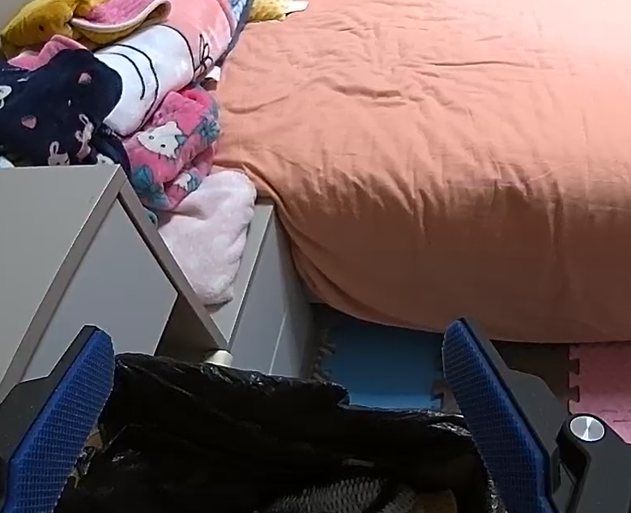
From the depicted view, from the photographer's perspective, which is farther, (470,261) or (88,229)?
(470,261)

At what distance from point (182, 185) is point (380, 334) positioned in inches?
21.66

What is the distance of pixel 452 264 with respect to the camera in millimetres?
800

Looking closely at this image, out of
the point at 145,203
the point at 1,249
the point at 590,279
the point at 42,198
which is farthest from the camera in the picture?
the point at 590,279

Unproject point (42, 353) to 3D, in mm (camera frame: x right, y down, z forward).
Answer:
(-198, 77, 322)

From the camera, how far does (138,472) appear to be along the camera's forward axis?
40.2 cm

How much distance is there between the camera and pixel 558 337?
2.915ft

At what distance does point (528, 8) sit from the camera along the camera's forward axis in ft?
3.222

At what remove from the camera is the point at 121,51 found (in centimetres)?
71.7

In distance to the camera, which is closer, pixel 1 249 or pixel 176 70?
pixel 1 249

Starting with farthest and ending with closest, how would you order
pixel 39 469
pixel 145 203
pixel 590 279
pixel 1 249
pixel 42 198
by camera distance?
1. pixel 590 279
2. pixel 145 203
3. pixel 42 198
4. pixel 1 249
5. pixel 39 469

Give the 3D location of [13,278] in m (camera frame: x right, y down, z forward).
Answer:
(-0.236, 0.023, 0.340)

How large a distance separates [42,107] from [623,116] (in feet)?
2.999

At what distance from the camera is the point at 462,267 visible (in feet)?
2.617

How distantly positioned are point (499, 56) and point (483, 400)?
3.156ft

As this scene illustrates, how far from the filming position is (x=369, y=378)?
101.2 cm

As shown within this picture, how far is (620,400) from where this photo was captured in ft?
2.802

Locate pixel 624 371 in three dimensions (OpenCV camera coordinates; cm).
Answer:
(65.3, 25.9, 88.6)

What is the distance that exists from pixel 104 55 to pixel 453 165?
0.577 metres

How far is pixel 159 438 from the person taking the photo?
15.89 inches

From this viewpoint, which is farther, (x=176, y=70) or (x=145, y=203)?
(x=176, y=70)

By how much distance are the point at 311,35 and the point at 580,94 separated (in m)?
0.604

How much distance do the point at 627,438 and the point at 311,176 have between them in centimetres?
80.9
